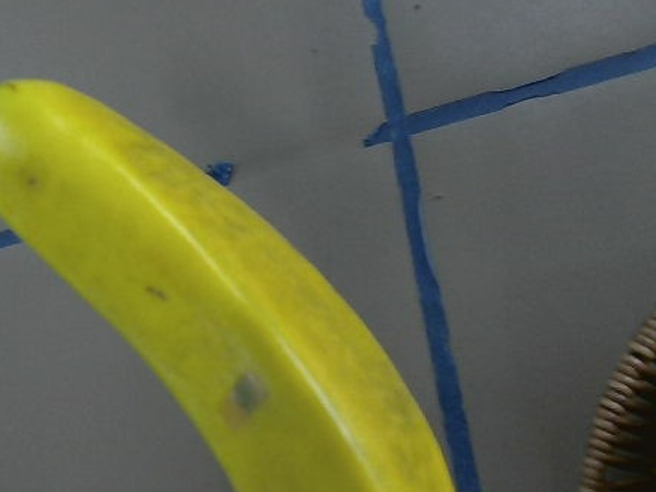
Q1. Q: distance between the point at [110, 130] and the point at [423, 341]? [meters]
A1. roughly 0.199m

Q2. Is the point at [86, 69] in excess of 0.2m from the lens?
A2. yes

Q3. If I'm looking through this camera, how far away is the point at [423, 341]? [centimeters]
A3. roughly 30.8cm

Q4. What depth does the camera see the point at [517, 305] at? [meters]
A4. roughly 0.297m

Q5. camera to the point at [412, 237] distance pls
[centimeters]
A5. roughly 31.6cm

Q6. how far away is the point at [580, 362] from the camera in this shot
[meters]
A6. roughly 0.286m

